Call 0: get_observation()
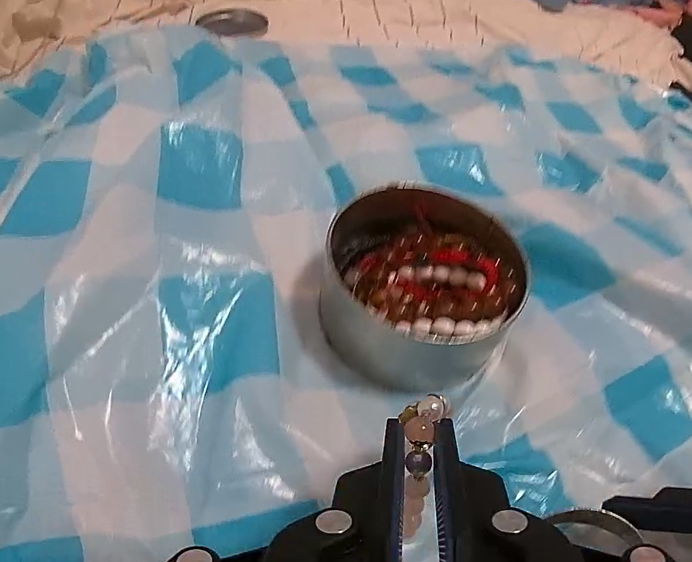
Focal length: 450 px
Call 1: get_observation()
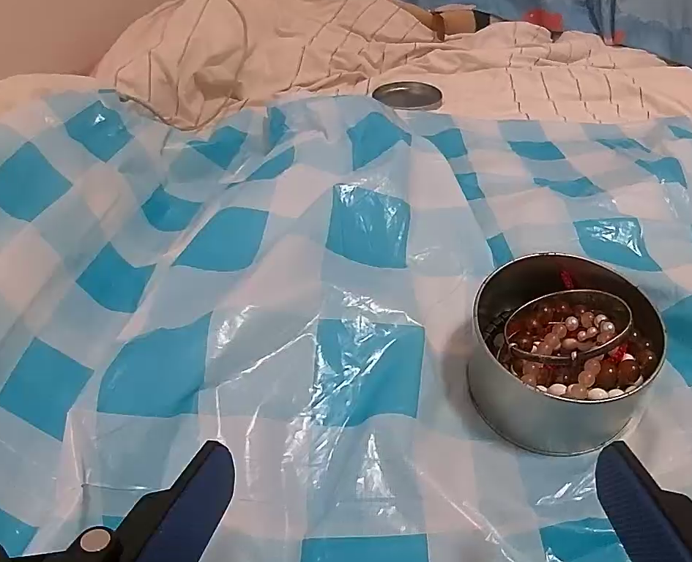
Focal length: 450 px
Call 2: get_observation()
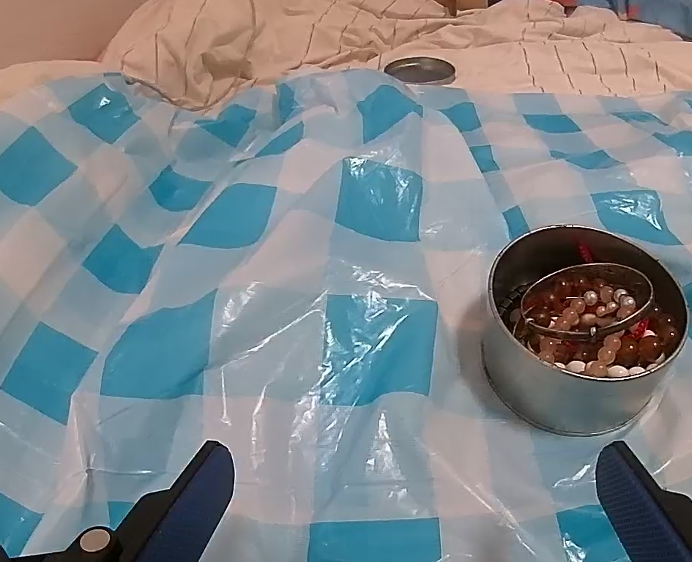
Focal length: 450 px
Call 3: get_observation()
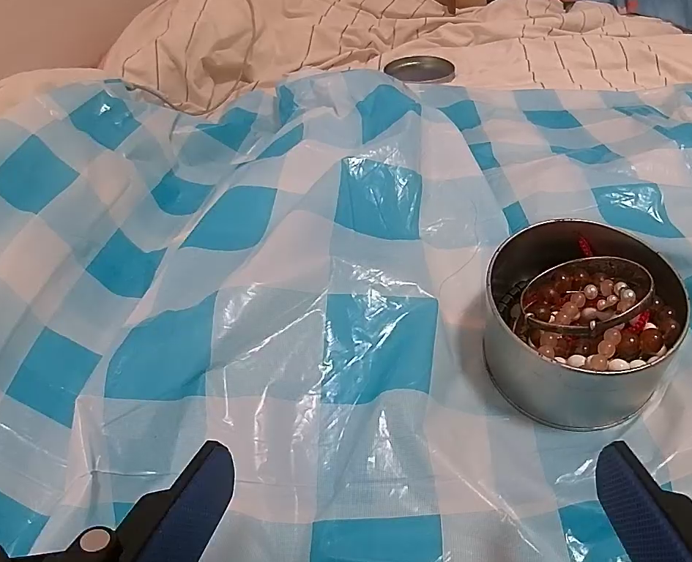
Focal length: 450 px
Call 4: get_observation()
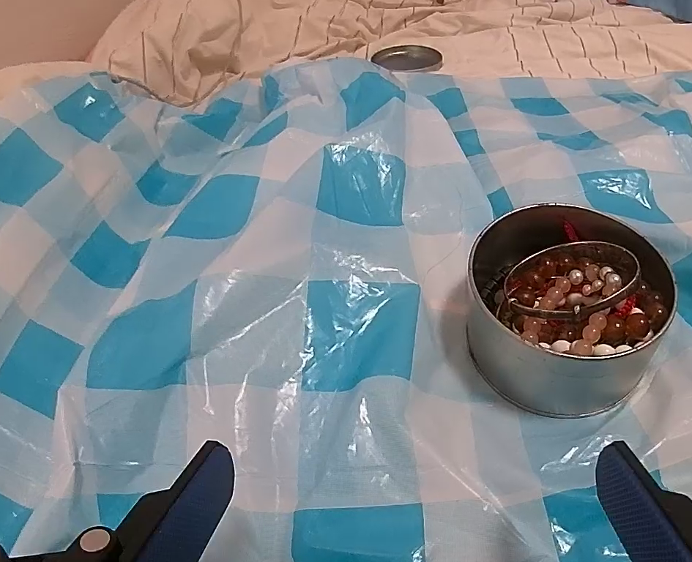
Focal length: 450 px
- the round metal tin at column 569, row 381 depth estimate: 6.4 inches
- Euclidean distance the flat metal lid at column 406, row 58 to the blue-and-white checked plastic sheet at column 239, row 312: 20.4 inches
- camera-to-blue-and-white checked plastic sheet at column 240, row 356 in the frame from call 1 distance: 8.3 inches
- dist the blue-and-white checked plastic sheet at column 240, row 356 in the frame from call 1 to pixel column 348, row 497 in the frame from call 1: 3.3 inches
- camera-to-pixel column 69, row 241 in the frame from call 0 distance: 7.2 inches
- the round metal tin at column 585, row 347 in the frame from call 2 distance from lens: 7.0 inches
